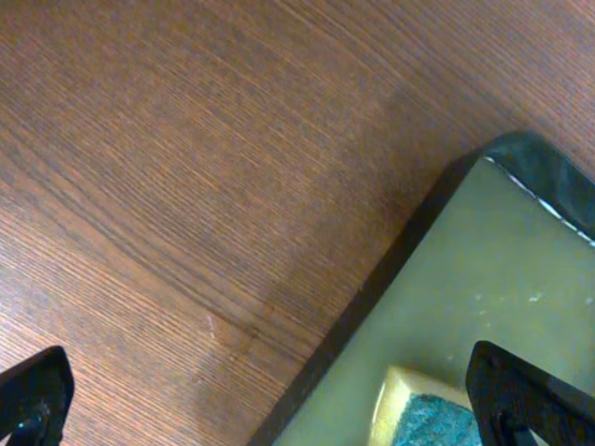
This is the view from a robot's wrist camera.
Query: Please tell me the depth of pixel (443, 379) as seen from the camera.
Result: The camera is 246 mm from pixel (443, 379).
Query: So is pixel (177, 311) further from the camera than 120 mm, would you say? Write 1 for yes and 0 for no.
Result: 1
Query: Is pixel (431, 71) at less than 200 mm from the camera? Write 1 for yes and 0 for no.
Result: 0
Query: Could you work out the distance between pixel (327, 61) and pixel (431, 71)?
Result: 62 mm or so.
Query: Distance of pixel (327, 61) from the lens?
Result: Estimated at 228 mm.
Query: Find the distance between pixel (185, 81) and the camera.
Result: Roughly 215 mm.
